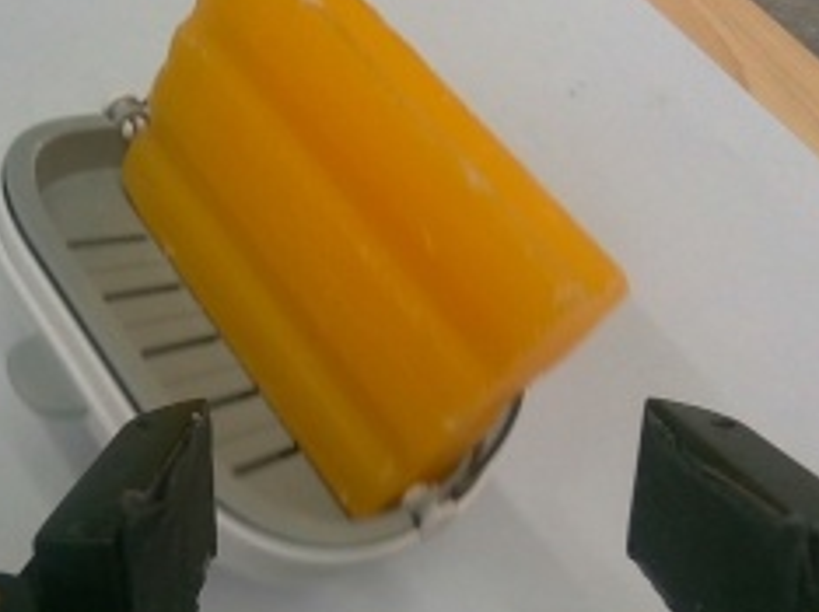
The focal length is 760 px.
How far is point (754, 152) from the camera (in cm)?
25.6
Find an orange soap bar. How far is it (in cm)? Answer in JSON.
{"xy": [400, 281], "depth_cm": 14.7}
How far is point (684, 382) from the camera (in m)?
0.22
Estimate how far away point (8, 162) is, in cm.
17.1
